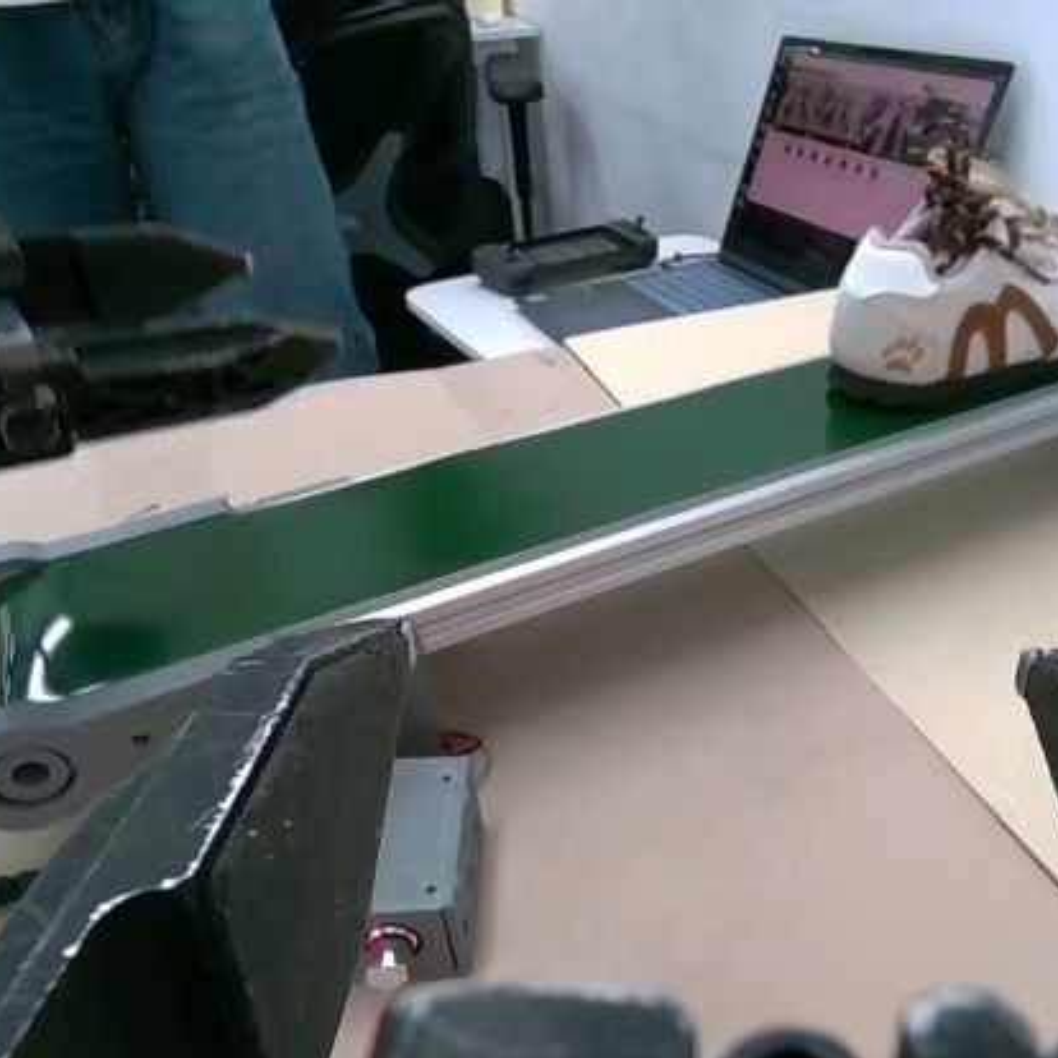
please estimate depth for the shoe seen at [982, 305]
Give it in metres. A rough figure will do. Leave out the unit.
0.42
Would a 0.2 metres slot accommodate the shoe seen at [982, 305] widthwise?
yes
